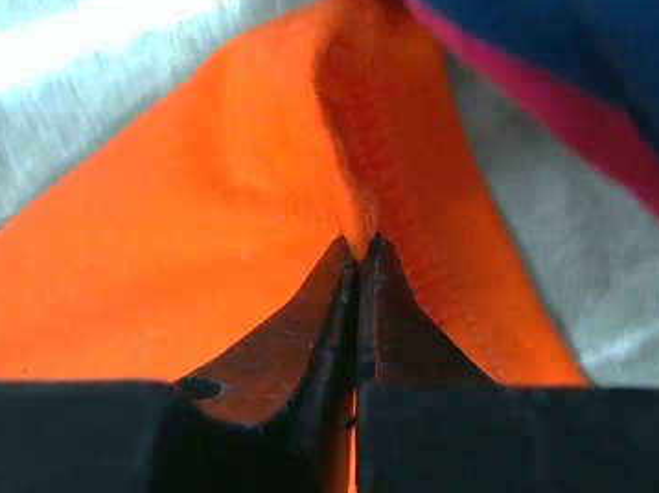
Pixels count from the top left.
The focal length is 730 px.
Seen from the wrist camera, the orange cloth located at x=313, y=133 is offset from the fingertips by 1.2 centimeters left.
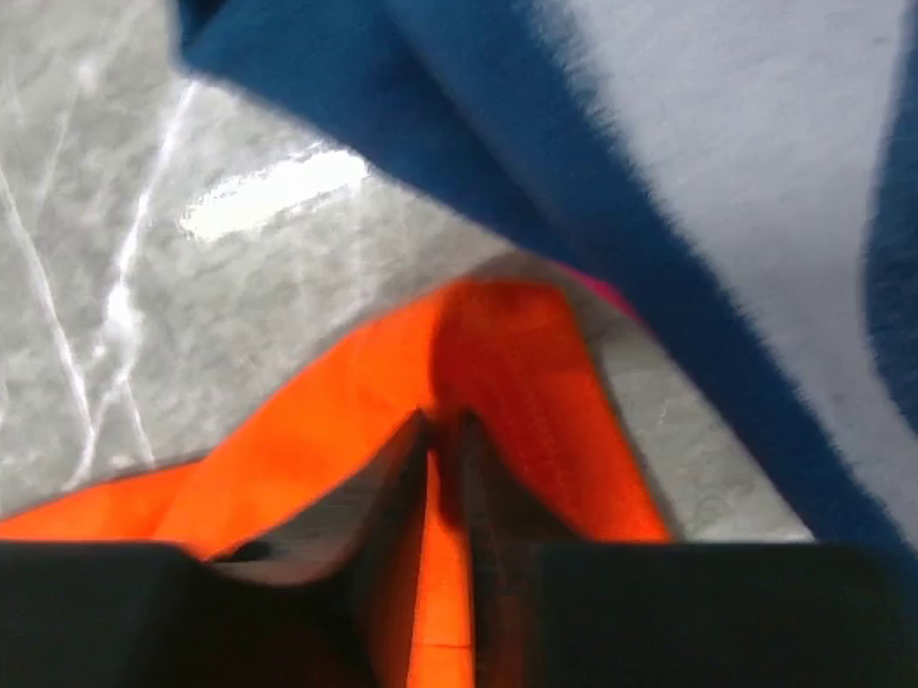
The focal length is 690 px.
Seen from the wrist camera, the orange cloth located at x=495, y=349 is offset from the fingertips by 1.1 centimeters right.
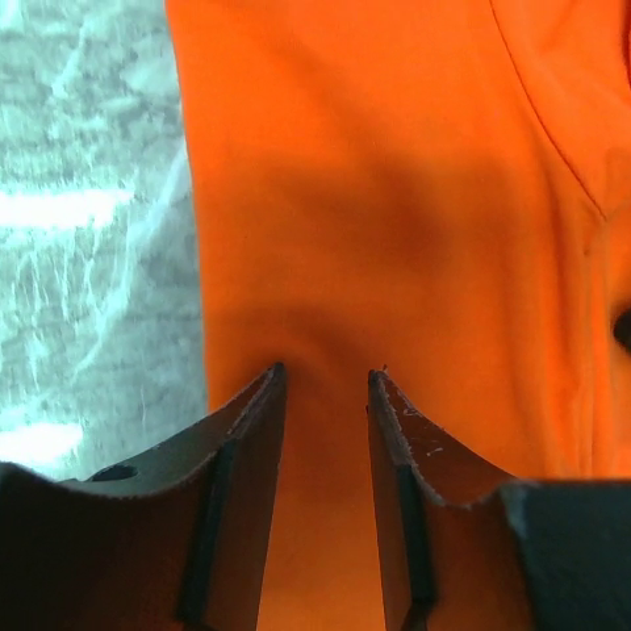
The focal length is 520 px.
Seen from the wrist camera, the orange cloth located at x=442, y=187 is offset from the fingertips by 3.5 centimeters right.
